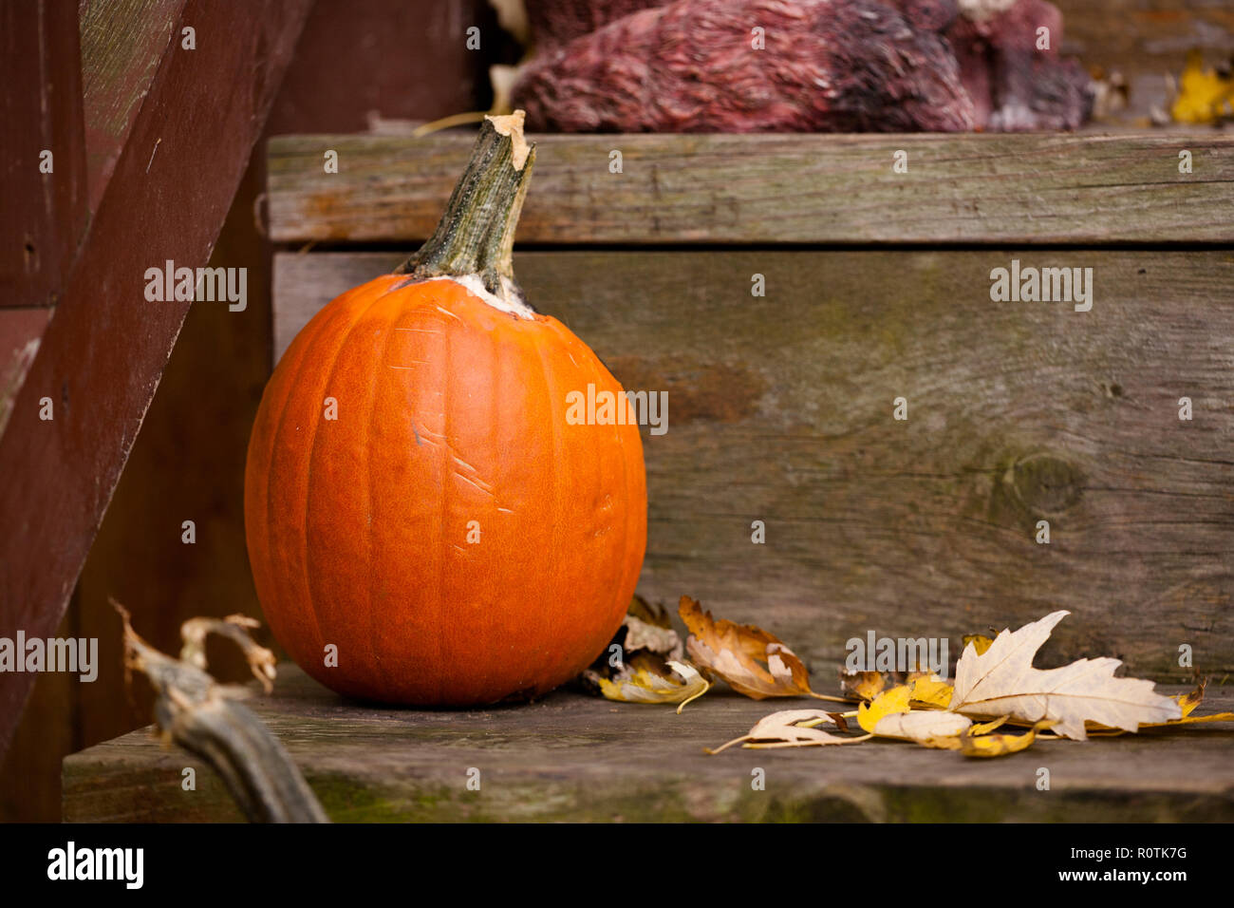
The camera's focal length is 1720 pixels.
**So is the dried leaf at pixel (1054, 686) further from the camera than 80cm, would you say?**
No

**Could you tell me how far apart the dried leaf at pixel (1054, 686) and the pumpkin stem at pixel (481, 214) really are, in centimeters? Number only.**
25.9

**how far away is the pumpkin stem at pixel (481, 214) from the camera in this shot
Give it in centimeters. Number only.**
62.4

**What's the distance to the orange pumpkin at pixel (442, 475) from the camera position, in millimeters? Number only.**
584

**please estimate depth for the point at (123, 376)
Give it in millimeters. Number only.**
572

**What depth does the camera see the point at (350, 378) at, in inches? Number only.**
23.5

